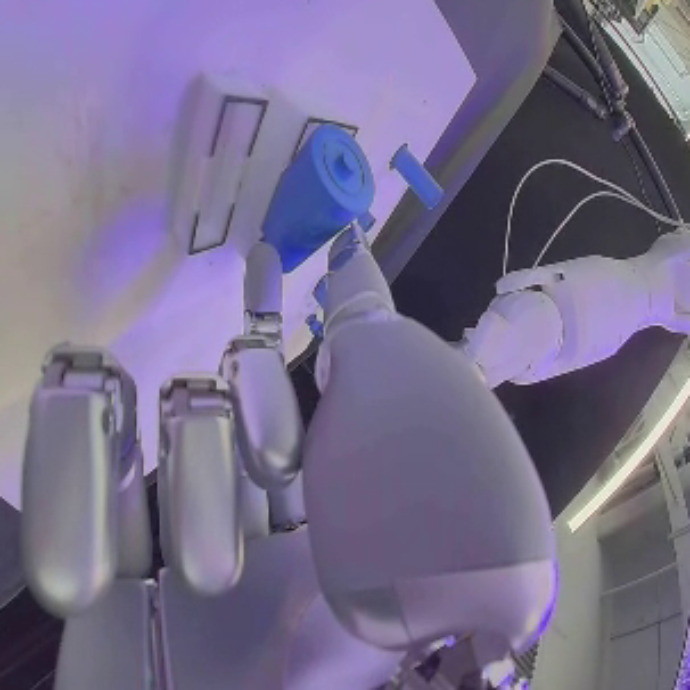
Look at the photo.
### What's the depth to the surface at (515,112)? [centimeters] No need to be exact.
55

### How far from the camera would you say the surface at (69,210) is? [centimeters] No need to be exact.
7

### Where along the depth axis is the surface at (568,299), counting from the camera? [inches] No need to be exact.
12

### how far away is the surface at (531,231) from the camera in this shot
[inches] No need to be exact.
25

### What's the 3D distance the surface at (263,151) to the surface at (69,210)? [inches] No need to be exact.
3

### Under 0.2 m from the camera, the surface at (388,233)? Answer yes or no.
No

